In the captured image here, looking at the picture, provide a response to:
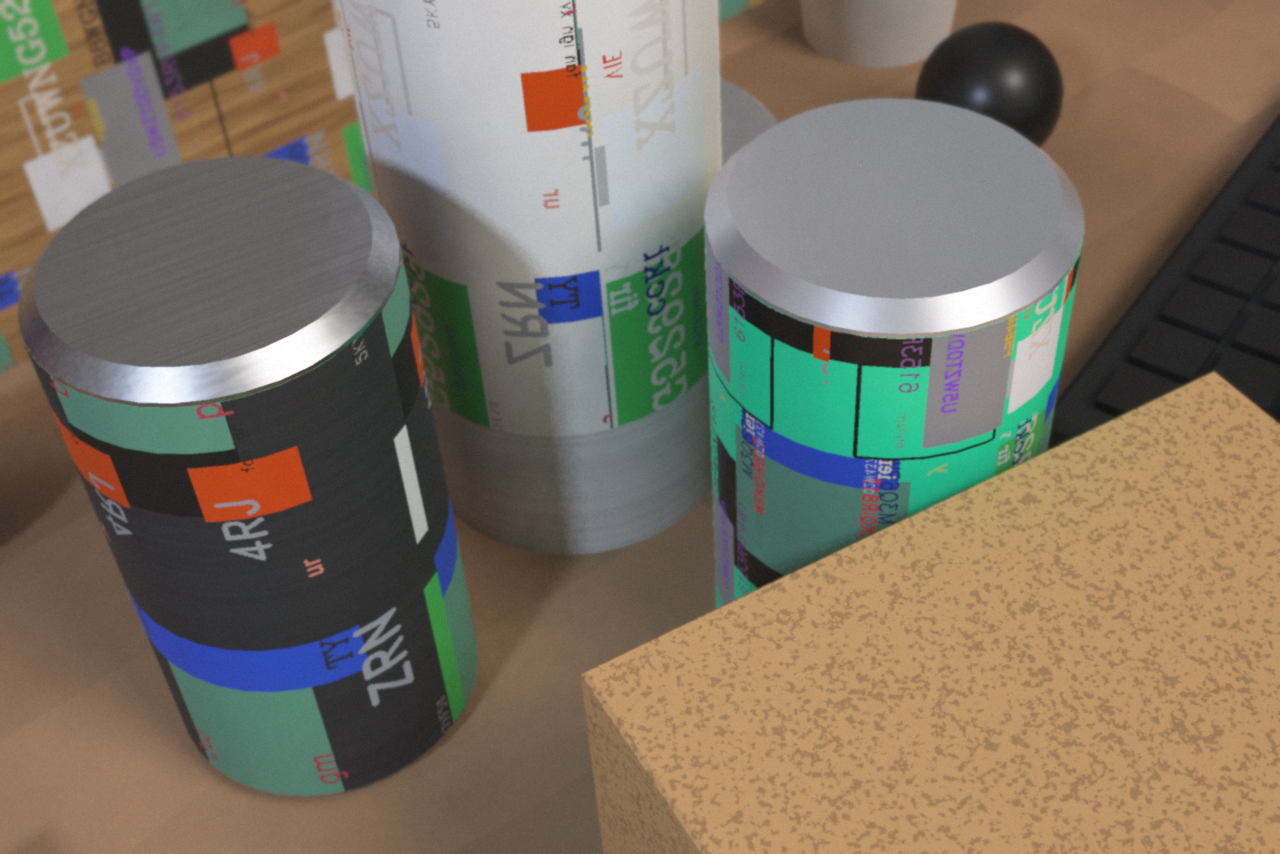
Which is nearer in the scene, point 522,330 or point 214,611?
point 214,611

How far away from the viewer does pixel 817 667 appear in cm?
25.6

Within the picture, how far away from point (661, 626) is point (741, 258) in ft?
0.40

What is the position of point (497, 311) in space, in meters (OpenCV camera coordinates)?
(-0.030, -0.024, 0.340)

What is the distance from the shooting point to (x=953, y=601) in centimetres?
26.4

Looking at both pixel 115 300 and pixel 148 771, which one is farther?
pixel 148 771

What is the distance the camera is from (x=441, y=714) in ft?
1.14

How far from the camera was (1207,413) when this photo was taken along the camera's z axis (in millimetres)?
291

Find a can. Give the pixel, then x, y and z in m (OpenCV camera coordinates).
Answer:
[263,463], at (-0.063, 0.006, 0.274)

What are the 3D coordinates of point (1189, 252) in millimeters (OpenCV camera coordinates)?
(147, -47, 438)

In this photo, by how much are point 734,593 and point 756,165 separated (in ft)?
0.30

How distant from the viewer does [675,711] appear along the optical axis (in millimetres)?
251

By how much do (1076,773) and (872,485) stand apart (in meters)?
0.07

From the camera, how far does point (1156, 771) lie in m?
0.24

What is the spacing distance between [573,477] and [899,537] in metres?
0.12

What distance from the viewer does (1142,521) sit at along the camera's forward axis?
27.4 cm

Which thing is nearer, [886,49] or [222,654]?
[222,654]

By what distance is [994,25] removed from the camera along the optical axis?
18.51 inches
